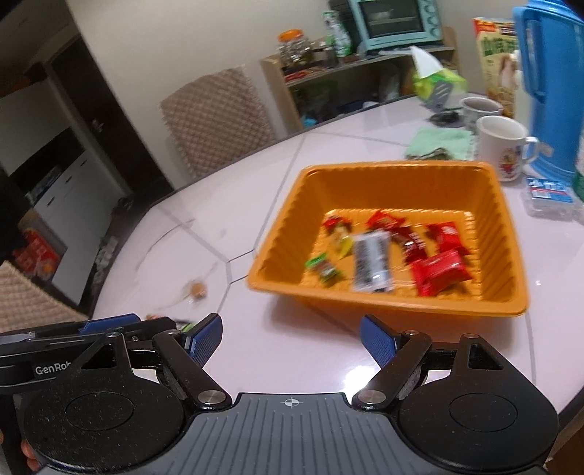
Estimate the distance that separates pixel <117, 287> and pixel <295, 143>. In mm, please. 514
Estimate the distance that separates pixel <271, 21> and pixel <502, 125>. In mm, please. 1217
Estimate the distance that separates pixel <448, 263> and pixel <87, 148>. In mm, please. 3351
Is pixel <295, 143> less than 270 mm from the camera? no
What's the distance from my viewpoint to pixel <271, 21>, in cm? 96.8
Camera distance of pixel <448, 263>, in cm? 24.2
